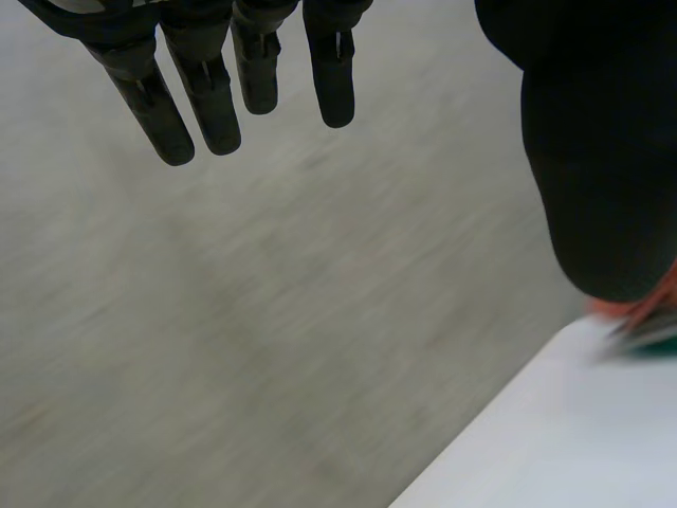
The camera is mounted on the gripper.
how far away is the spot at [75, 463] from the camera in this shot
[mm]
527 mm from the camera.
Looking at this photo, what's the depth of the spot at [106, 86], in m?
0.676 m or so.
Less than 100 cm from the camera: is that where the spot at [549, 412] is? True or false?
True.
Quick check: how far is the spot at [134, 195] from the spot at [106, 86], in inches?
7.7 in
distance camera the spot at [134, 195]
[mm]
647 mm from the camera.
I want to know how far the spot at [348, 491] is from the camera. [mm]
I'd estimate 643 mm.
